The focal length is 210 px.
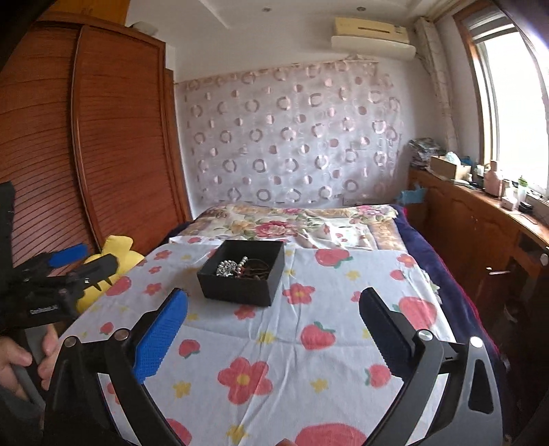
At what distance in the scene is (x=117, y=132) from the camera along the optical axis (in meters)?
0.774

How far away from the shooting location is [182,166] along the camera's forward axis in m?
2.229

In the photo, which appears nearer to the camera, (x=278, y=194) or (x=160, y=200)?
(x=160, y=200)

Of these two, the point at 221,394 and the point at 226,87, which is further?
the point at 226,87

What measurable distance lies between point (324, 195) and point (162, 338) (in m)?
2.189

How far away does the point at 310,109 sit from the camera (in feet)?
5.880

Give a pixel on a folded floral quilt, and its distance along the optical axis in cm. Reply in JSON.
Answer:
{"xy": [291, 226], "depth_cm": 127.5}

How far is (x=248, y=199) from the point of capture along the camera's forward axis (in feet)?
7.515

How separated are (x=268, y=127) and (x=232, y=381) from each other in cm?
211.6

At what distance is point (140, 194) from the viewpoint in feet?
3.323

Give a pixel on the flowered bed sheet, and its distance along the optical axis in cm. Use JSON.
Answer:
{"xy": [274, 343], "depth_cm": 26.3}

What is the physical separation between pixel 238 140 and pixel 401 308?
2.130 metres

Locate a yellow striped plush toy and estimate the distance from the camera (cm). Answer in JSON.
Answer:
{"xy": [119, 245], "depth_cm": 63.5}

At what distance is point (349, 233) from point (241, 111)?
1644mm

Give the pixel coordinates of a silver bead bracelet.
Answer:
[229,266]

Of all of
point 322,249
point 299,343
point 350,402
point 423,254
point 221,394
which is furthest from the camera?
point 423,254

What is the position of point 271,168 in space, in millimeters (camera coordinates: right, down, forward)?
(-25, -645, 2113)

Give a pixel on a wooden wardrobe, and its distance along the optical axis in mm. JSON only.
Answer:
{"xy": [103, 137], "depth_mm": 688}

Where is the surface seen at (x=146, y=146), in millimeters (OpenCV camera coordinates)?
(-753, -504, 1016)

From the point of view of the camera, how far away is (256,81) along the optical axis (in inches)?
68.39

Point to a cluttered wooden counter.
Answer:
[480,212]

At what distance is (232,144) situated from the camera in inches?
81.01

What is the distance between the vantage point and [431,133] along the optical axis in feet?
5.285
